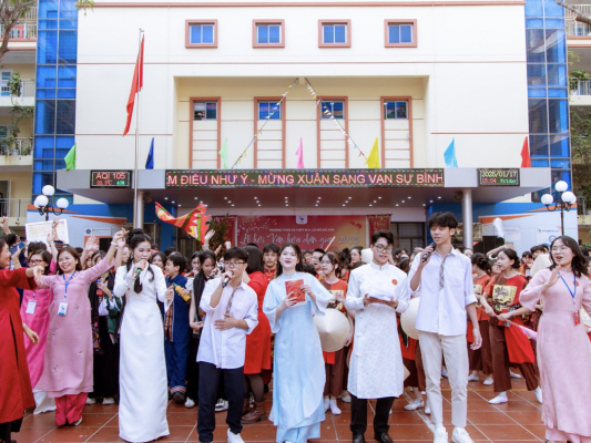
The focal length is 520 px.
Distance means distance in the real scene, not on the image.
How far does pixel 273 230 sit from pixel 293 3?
8.89m

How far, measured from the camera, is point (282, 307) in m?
4.32

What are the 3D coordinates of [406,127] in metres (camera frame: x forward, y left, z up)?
(20.44, -4.38, 3.70)

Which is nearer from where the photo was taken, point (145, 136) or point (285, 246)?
point (285, 246)

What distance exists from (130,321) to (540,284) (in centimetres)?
361

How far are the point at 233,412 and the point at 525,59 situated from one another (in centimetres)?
1953

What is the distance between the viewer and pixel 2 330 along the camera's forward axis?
4.24m

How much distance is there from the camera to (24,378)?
437 cm

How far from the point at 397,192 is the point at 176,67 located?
9.72 m

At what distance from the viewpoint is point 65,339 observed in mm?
5123

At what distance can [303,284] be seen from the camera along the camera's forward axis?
4332 mm

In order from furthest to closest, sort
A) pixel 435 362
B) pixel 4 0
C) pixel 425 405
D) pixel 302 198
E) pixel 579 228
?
pixel 579 228, pixel 302 198, pixel 4 0, pixel 425 405, pixel 435 362

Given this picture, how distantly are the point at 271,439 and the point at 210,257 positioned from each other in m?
2.16

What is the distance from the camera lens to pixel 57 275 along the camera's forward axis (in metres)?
5.31

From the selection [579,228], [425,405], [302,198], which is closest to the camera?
[425,405]

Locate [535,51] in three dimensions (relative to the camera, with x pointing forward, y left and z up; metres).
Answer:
(20.93, -9.68, 6.88)

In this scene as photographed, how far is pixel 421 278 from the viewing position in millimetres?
4701

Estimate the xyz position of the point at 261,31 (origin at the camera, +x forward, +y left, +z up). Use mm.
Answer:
(20232, 1344, 7437)

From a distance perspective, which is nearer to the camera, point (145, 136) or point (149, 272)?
point (149, 272)

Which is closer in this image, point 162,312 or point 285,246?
point 285,246

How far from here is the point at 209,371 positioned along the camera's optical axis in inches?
174

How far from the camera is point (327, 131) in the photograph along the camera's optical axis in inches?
795

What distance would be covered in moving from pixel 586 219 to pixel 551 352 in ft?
66.5
